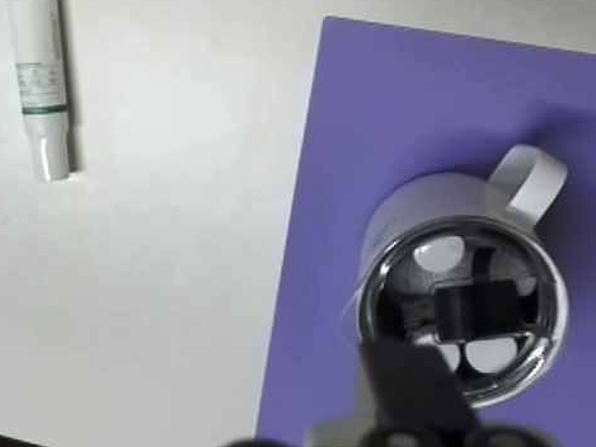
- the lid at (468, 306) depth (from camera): 395 millimeters.
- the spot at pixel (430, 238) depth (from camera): 390 millimeters.
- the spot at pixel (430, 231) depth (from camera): 388 millimeters.
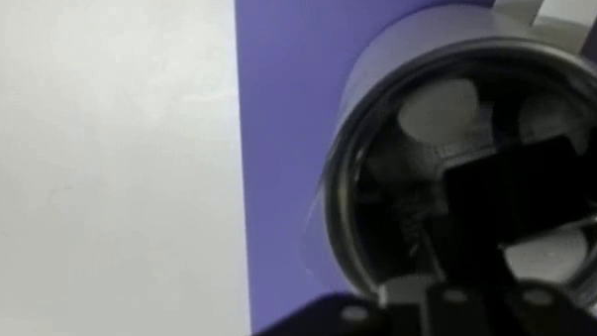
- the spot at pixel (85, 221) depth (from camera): 308 millimeters.
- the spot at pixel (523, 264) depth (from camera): 198 millimeters.
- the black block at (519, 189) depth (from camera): 186 millimeters.
